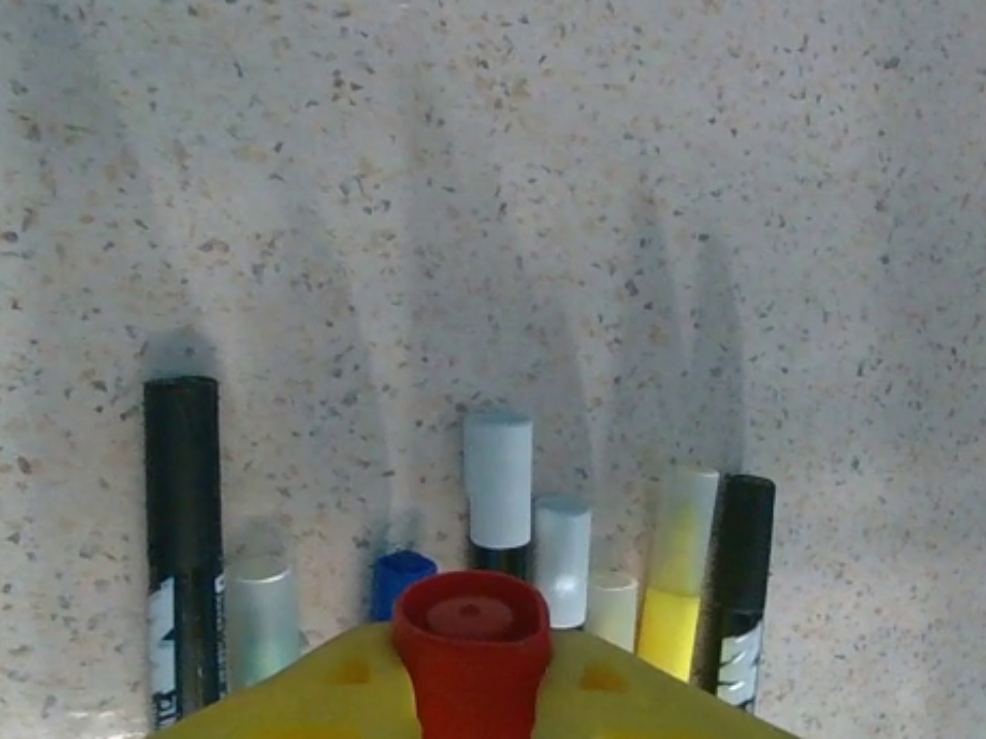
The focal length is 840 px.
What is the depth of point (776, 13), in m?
0.237
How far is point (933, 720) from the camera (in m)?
0.317
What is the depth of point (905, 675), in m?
0.305
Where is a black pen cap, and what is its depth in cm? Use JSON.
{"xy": [748, 495], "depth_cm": 24.3}
